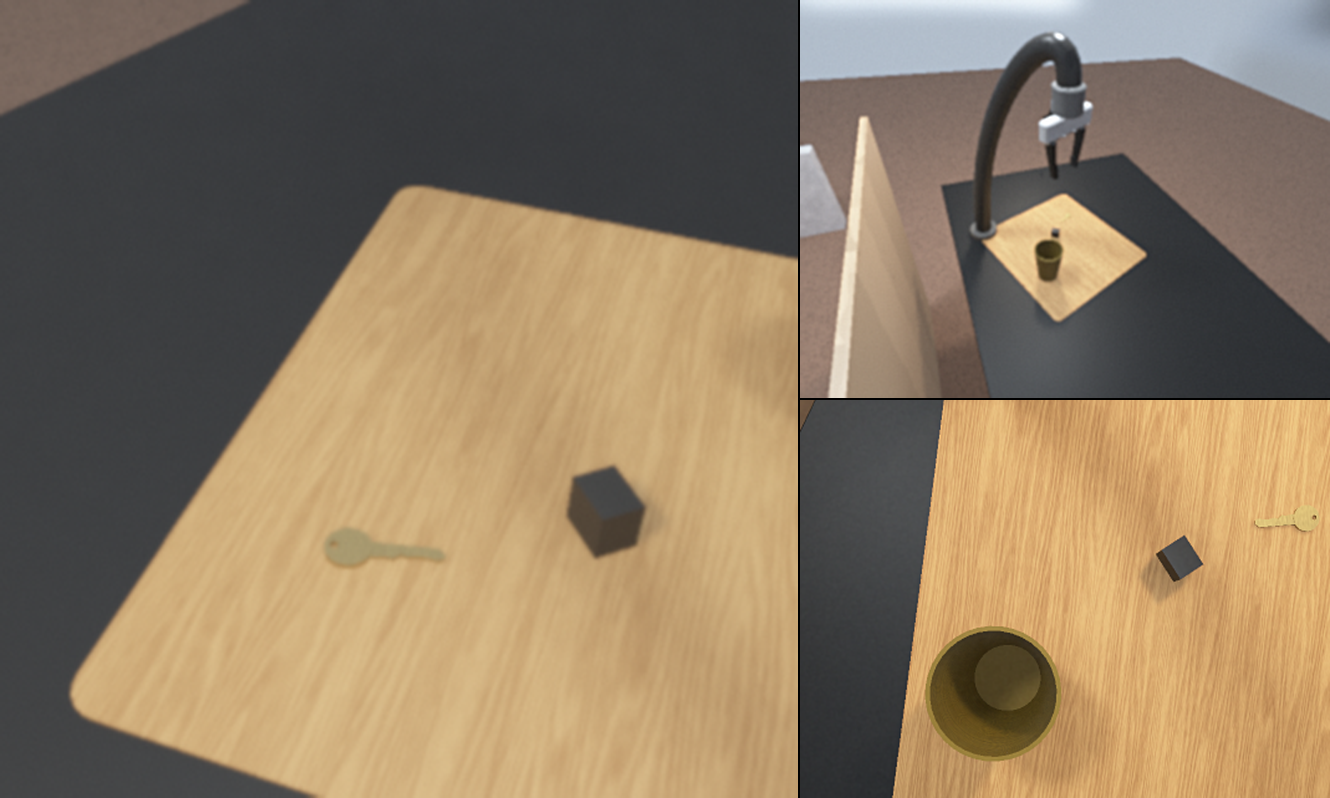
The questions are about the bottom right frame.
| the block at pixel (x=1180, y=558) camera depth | 44.2 centimeters. |
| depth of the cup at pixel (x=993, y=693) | 45.6 centimeters. |
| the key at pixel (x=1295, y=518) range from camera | 47.0 centimeters. |
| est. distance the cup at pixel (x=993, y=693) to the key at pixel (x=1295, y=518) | 29.6 centimeters. |
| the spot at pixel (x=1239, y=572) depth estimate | 46.9 centimeters. |
